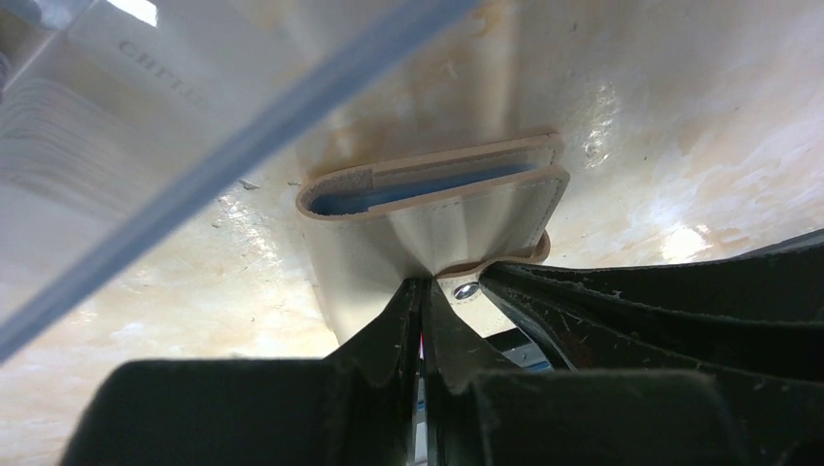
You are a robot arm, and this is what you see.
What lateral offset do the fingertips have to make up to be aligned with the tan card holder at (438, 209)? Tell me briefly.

5 millimetres to the right, more or less.

